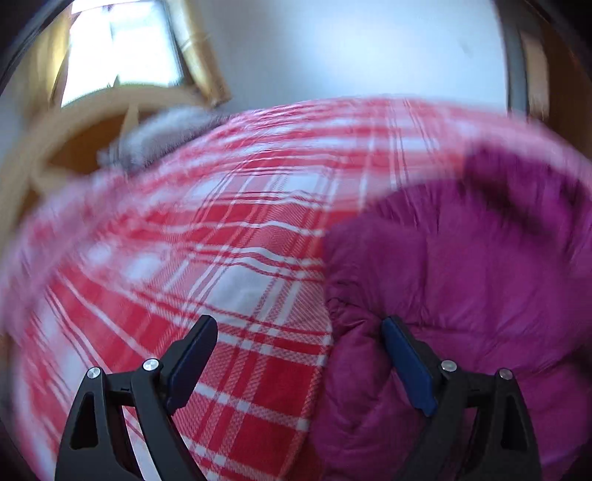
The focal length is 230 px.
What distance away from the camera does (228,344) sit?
145mm

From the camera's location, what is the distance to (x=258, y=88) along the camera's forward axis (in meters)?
1.721

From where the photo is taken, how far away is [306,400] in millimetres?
111

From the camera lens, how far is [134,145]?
2.068 feet

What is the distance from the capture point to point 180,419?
0.105 meters

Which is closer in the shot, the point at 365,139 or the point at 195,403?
the point at 195,403

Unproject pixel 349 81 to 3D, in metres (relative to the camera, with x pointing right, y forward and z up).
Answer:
(0.431, 1.498, 1.478)

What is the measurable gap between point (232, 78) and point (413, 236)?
2410mm

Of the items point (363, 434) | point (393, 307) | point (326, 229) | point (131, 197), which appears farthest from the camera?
point (131, 197)

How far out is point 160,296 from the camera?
189 millimetres

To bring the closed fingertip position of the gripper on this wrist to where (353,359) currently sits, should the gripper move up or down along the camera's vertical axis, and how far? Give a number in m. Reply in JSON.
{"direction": "down", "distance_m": 0.019}

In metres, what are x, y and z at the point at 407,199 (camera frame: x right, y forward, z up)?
(0.098, 0.184, 0.050)

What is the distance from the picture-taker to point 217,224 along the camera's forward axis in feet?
0.853

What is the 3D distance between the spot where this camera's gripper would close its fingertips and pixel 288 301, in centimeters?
3.9

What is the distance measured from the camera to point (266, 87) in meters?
1.699

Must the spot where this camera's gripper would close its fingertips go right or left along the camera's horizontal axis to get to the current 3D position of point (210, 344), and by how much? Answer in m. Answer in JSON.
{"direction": "left", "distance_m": 0.043}

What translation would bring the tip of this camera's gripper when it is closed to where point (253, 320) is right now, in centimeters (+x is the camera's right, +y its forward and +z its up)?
(-3.2, 2.8, -1.2)

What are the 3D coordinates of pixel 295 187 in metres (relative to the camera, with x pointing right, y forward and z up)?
(-0.004, 0.281, 0.085)

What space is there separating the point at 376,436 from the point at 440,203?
0.180 m

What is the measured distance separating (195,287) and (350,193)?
0.194 meters

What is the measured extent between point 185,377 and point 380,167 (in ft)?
1.058

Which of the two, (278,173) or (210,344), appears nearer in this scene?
(210,344)

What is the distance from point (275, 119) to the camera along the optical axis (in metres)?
0.712

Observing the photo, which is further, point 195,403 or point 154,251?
point 154,251

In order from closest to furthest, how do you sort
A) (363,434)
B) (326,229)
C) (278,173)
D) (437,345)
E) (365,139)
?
1. (363,434)
2. (437,345)
3. (326,229)
4. (278,173)
5. (365,139)

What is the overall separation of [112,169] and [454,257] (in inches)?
29.39

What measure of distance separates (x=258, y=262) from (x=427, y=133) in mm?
447
